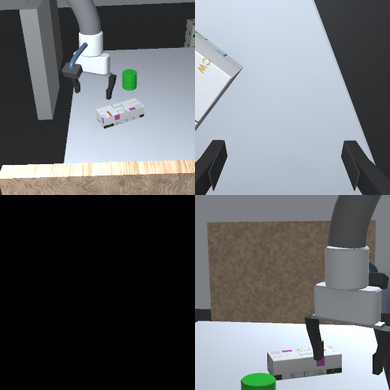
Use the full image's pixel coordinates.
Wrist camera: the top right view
The picture puts the point at x=226, y=13 at a depth of 6 inches.
The point at x=318, y=88 sits 7 inches from the camera.
The z-distance from the camera to the point at x=197, y=48 is 5 inches.
In camera coordinates, the point at x=249, y=110 has a depth of 7 inches.
The z-distance from the camera to the point at x=386, y=151 is 52 inches.
Between the point at x=238, y=77 and the point at x=318, y=88, the distance is 3 inches.
The 3D distance between the point at x=386, y=151 and the point at x=226, y=13 comes to 58 inches.
